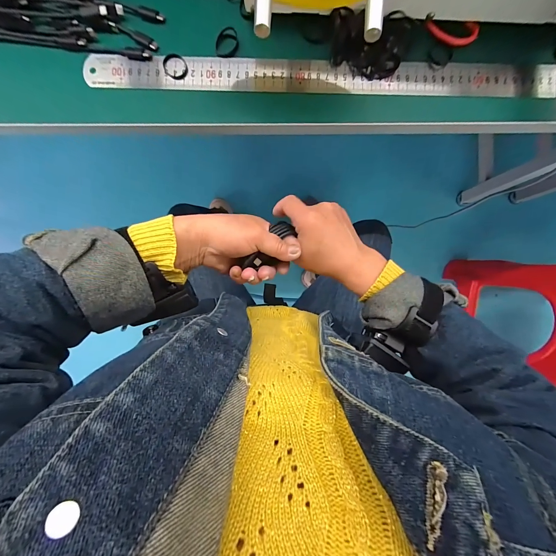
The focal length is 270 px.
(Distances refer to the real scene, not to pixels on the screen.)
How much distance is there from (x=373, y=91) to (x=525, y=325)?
3.651 feet

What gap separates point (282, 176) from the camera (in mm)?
1088

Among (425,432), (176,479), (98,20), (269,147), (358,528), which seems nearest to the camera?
(176,479)

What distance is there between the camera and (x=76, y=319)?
0.713 ft

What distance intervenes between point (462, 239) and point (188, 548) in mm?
1308

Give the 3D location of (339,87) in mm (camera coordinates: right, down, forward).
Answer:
(69, -214, 300)

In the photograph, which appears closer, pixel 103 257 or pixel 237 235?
pixel 103 257

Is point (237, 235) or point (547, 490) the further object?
point (237, 235)

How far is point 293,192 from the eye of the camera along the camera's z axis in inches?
43.27

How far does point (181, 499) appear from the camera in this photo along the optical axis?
0.090 meters

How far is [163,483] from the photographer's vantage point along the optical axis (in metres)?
0.090

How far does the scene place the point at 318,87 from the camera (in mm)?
301

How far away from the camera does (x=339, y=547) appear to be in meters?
0.110

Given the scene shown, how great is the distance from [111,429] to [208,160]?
1109mm

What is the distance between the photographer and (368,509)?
0.123 meters

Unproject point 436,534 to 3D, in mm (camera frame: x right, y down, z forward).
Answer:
(60, 98, 102)

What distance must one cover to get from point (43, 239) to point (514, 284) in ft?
3.424

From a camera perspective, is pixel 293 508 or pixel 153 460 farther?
pixel 293 508

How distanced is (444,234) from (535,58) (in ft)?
2.887

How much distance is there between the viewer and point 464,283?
3.084ft

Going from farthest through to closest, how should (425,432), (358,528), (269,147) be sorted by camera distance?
(269,147) → (425,432) → (358,528)

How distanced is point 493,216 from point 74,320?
134.5 centimetres

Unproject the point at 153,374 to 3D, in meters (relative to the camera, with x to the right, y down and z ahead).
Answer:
(-0.053, 0.041, 0.113)
